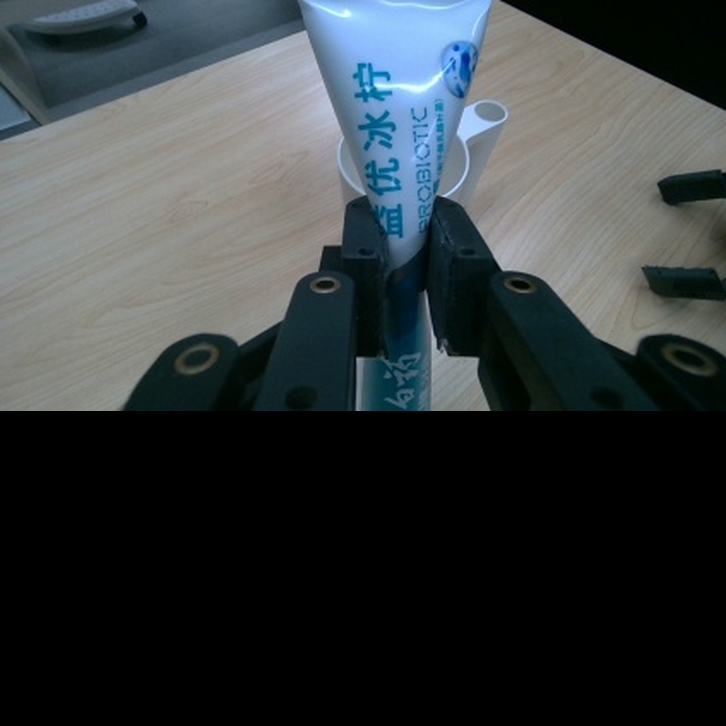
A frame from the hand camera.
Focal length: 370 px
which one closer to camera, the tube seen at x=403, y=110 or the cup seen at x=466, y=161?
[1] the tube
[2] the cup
[1] the tube
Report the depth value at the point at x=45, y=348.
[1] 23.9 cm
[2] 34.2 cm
[1] 23.9 cm
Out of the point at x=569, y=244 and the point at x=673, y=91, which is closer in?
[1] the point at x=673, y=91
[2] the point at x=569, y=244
[2] the point at x=569, y=244
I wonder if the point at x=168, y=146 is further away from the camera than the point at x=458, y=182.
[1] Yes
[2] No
[1] Yes
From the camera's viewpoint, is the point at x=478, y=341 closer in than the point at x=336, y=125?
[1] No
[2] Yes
[2] Yes
